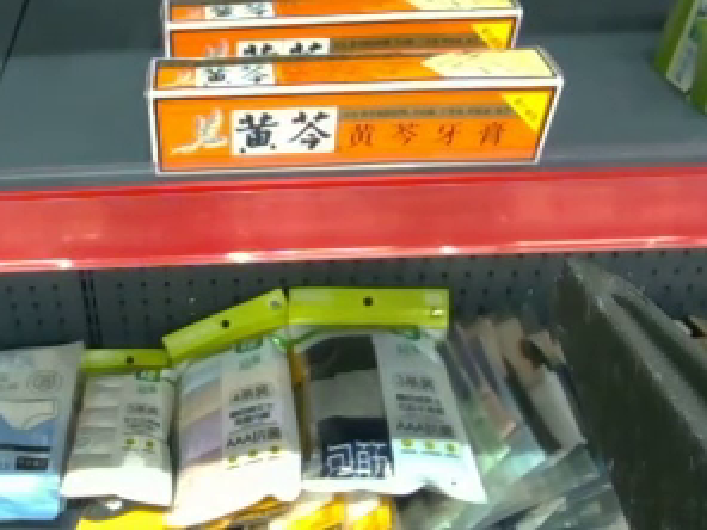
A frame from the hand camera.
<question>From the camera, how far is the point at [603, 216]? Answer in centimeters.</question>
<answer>42.1 cm</answer>
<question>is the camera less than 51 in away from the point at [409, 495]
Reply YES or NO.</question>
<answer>YES</answer>
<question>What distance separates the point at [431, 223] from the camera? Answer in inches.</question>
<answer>15.6 in</answer>
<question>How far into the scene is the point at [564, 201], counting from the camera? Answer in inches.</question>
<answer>16.2 in</answer>
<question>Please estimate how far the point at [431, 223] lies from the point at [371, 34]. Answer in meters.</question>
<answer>0.108 m</answer>
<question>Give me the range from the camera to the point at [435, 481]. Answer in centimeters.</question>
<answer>65.6 cm</answer>
